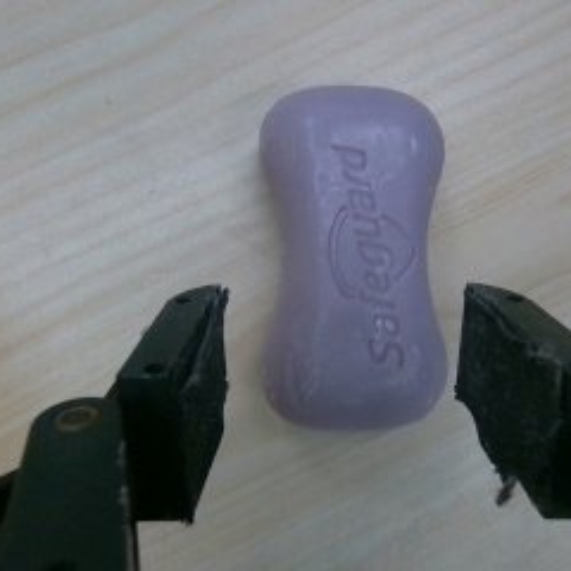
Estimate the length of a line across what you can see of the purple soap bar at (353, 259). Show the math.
Physical size: about 9.1 cm
Endpoints: (351, 86), (355, 426)
Size in pixels = sqrt((355 - 351)^2 + (426 - 86)^2) = 340 px
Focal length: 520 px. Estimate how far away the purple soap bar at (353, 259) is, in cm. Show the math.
Depth = focal length * physical size / size in pixels = 520 * 9.1 / 340 = 13.9 cm
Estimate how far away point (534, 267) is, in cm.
17.3
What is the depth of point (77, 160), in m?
0.154
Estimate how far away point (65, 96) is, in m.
0.154
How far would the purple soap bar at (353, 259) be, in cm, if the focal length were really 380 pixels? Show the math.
Depth = focal length * physical size / size in pixels = 380 * 9.1 / 340 = 10.2 cm
